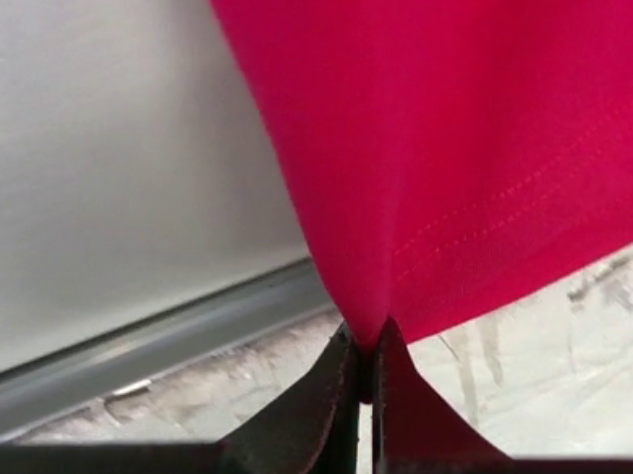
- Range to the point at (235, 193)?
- 15.4 cm.
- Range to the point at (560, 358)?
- 21.9 cm.
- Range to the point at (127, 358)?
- 17.6 cm.
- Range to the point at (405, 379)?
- 10.5 cm.
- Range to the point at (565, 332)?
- 21.0 cm.
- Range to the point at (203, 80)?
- 13.4 cm.
